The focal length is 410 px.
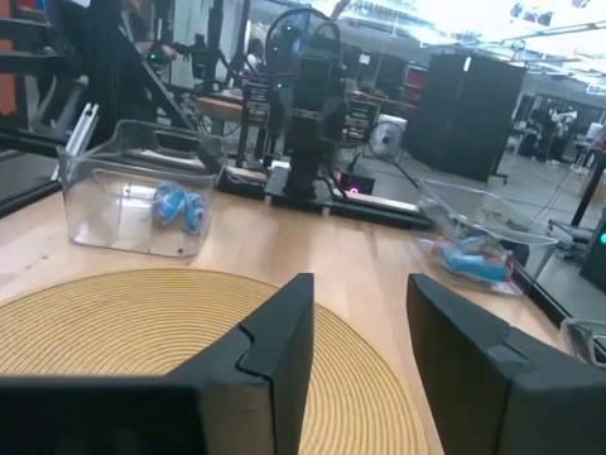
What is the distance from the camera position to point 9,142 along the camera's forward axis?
767 mm

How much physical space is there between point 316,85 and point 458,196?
383 millimetres

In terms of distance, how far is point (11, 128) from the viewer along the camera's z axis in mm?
796

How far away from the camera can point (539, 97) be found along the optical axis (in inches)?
187.12

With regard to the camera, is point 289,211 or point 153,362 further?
point 289,211

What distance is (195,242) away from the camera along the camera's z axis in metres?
0.504

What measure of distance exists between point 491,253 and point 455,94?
15.136 ft

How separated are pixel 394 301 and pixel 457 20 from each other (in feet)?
17.247

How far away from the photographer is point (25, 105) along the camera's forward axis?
0.778 m

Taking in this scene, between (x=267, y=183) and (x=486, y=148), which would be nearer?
(x=267, y=183)

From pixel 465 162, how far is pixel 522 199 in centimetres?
77.2

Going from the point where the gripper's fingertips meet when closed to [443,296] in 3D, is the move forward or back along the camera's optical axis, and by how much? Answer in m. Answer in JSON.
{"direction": "back", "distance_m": 0.021}

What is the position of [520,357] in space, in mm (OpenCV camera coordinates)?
(34, 20, 61)

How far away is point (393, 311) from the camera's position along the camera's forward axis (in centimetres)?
48.2

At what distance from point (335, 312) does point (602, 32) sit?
5715 millimetres

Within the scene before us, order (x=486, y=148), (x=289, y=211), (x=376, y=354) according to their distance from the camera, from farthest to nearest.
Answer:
(x=486, y=148) > (x=289, y=211) > (x=376, y=354)

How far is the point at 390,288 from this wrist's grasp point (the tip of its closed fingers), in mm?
439

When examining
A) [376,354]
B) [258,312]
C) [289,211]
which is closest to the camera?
[258,312]

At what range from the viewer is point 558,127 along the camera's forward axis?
4708 mm

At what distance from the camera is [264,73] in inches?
23.31

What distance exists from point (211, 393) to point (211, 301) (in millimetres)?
401

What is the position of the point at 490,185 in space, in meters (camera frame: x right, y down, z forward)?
(2.198, -0.495, 4.645)

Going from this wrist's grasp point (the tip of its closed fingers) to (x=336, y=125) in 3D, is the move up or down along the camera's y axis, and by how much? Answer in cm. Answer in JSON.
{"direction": "up", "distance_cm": 15.9}

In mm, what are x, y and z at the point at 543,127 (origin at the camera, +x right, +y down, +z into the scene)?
(2933, -1223, 4779)

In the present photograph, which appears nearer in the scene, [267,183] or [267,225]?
[267,225]

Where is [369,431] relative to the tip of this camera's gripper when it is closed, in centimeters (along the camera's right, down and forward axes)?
(3.4, 13.8, 20.1)

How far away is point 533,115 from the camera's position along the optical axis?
4809 millimetres
